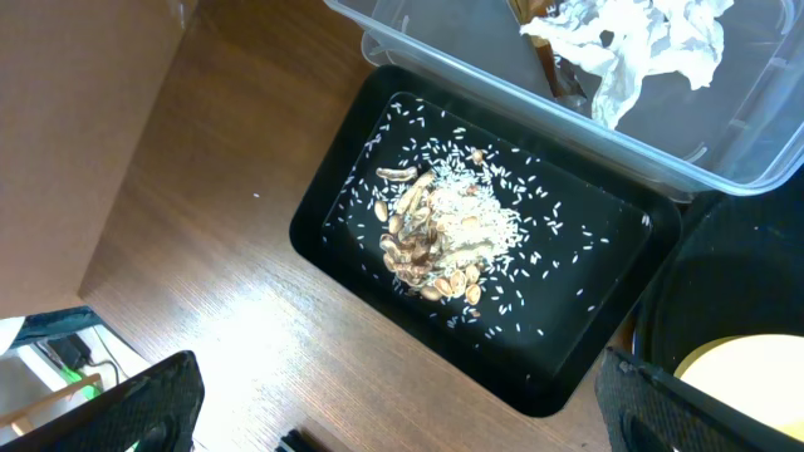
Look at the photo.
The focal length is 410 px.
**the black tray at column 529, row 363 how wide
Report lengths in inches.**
Somewhere near 11.1 in.

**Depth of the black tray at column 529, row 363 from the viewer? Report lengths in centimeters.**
Roughly 34.0 cm.

